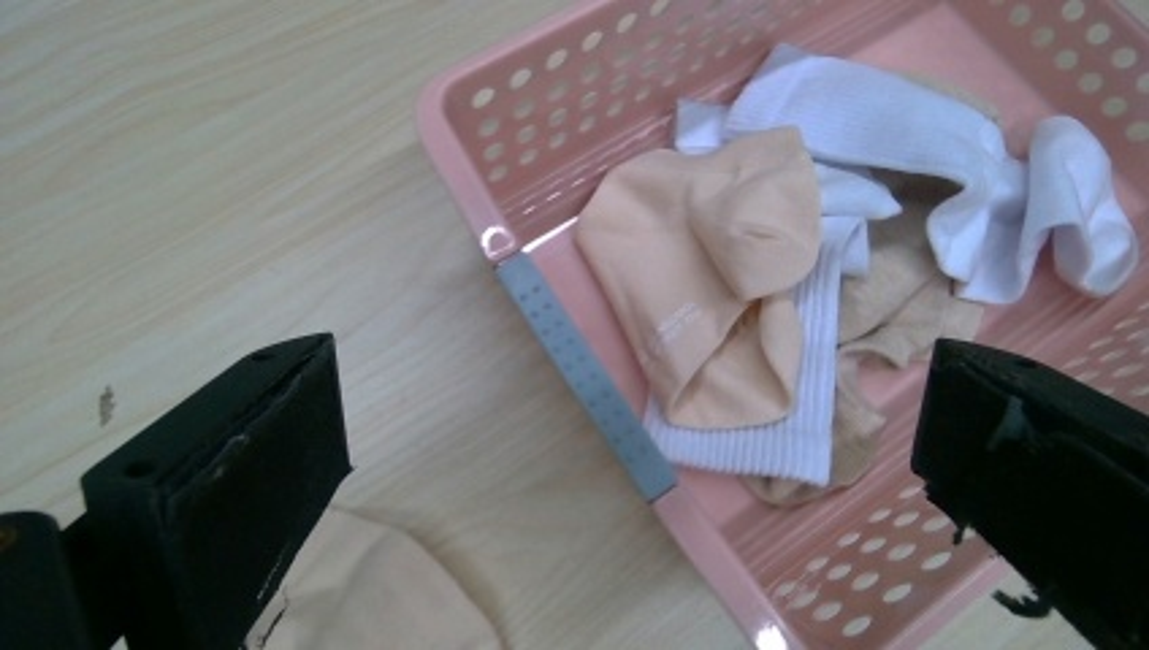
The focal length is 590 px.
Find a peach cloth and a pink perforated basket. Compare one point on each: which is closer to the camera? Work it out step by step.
Peach cloth: pixel (700, 223), depth ~ 23.2 cm
Pink perforated basket: pixel (838, 572), depth ~ 19.7 cm
Depths: 19.7 < 23.2
Answer: pink perforated basket
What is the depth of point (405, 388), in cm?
24.5
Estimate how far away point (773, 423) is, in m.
0.223
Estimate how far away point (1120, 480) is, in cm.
6.1
